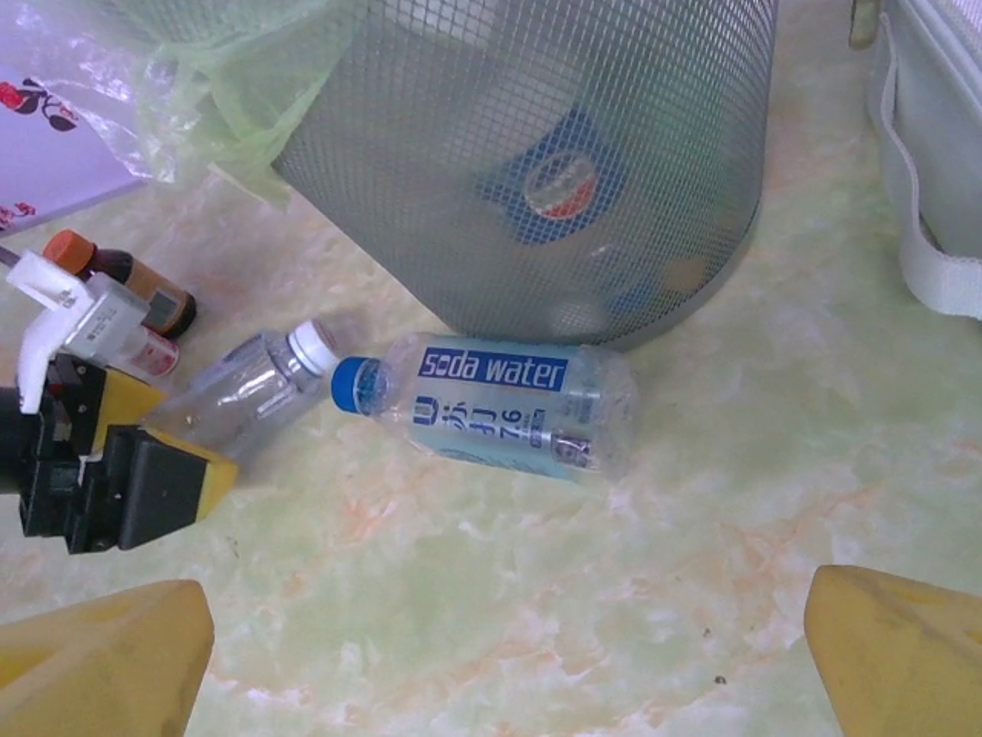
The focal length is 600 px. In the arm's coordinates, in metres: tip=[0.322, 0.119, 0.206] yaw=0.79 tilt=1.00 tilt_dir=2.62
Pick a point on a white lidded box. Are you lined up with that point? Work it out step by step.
White lidded box: pixel (936, 154)
Where the gripper would land if lowered straight down: (682, 666)
Error right in the picture ≈ 0.142 m
Error up in the picture ≈ 0.180 m
Picture right, in the arm's axes = (cos(yaw), sin(yaw)) = (cos(0.79), sin(0.79)) = (0.704, 0.710)
Picture up, in the arm's axes = (-sin(yaw), cos(yaw)) = (-0.710, 0.704)
Move = error right * picture right + error up * picture up = 0.142 * (0.704, 0.710) + 0.180 * (-0.710, 0.704) = (-0.028, 0.228) m
New position = tip + move = (0.322, 0.119) + (-0.028, 0.228) = (0.294, 0.347) m
Length of the move = sqrt((-0.028)^2 + 0.228^2) = 0.230 m
Lined up (within 0.02 m)? 0.230 >= 0.02, so no
